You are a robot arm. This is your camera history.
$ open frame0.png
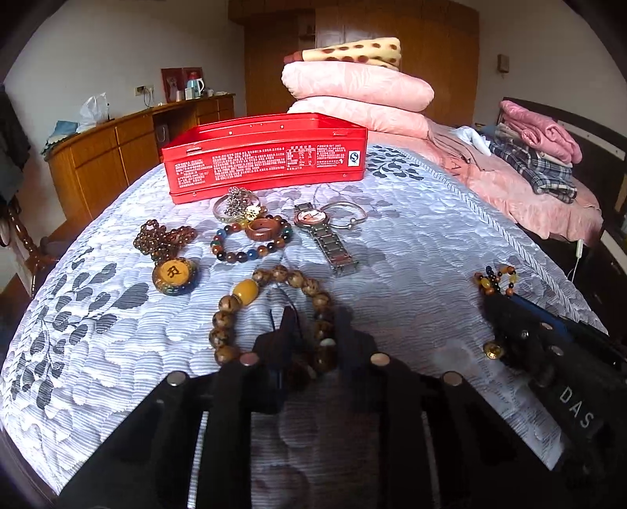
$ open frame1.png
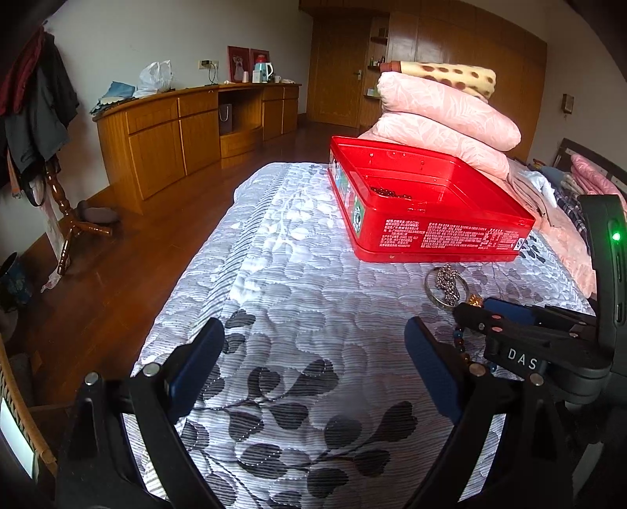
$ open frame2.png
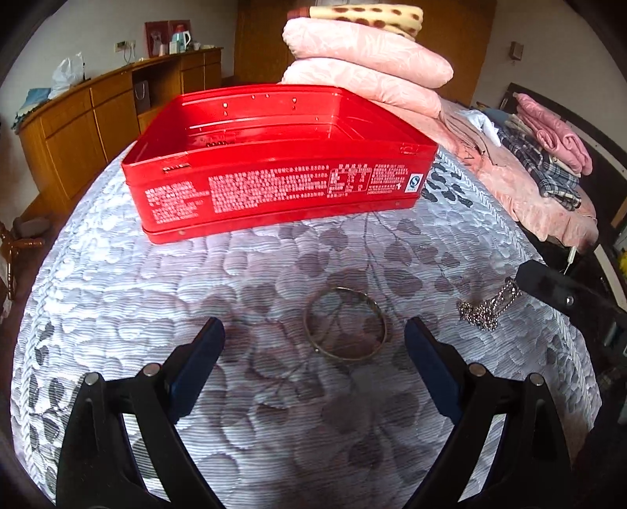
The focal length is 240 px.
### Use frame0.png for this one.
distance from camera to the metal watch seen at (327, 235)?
approx. 18.7 centimeters

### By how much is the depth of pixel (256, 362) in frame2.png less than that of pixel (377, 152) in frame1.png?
25.9 centimeters

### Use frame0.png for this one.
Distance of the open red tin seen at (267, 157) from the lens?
approx. 24.7 centimeters

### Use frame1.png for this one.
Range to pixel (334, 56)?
approx. 288.0 centimeters

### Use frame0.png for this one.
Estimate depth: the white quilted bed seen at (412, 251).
approx. 18.3 centimeters

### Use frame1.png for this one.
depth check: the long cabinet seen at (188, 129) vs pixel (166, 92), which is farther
the long cabinet seen at (188, 129)

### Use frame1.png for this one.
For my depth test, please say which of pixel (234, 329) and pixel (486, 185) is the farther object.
pixel (486, 185)

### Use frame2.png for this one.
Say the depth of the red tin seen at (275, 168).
approx. 14.5 centimeters

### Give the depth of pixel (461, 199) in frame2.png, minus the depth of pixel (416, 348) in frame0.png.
14.1 centimeters

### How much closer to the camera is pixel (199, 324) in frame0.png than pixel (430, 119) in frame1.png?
66.5 centimeters

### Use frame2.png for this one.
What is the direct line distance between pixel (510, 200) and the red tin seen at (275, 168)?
approx. 99.2 centimeters

